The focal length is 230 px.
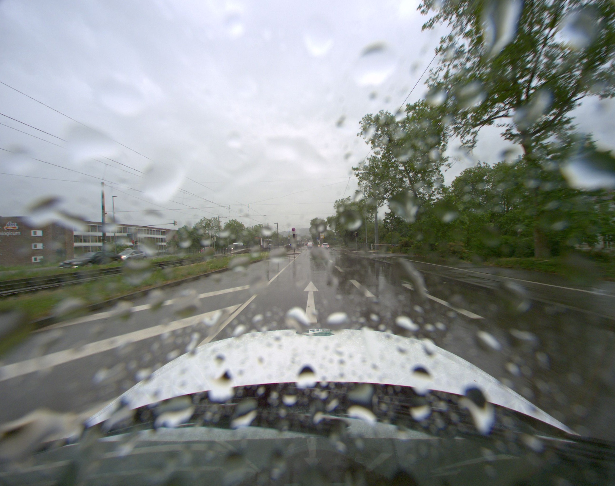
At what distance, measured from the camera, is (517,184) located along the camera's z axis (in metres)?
10.8

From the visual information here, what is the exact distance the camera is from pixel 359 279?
9.68 metres

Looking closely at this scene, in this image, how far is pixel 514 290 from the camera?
20.8 ft

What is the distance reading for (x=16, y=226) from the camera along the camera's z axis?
72.3 meters

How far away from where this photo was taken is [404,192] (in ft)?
69.8

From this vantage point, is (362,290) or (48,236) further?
(48,236)

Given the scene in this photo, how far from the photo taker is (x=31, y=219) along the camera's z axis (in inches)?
2892

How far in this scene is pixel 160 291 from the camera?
7.67m

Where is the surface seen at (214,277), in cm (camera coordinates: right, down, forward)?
(-465, 167, 1096)

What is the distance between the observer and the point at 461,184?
1611 inches

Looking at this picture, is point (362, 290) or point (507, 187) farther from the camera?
point (507, 187)

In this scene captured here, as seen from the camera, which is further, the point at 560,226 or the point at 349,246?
the point at 349,246

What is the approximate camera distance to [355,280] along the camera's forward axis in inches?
364

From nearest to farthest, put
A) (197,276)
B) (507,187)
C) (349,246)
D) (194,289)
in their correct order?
1. (194,289)
2. (197,276)
3. (507,187)
4. (349,246)

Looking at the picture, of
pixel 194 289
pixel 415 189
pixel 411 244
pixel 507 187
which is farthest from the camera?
pixel 411 244

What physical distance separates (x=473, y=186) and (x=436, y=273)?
139ft

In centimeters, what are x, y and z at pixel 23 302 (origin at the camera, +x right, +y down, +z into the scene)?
(-673, 142, 538)

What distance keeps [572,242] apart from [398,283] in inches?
284

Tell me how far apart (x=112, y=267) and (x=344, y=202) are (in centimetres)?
5373

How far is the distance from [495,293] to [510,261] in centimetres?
537

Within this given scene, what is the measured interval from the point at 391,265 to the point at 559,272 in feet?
25.8

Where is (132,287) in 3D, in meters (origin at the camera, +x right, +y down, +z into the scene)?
(-5.63, 1.43, 7.23)

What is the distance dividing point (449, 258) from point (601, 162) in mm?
8139
